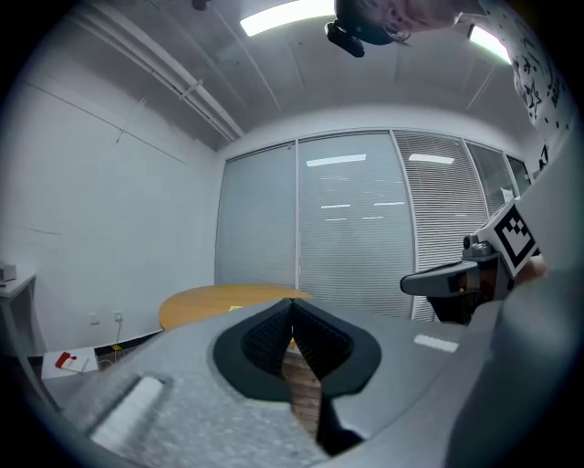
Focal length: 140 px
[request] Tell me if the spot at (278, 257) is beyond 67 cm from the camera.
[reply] yep
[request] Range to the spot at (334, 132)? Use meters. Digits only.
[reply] 1.384
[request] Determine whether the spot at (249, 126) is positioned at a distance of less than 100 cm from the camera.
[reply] nope
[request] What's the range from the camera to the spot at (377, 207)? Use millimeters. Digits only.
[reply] 1168
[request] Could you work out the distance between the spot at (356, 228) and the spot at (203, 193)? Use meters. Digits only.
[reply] 2.072
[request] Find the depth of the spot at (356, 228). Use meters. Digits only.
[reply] 1.204
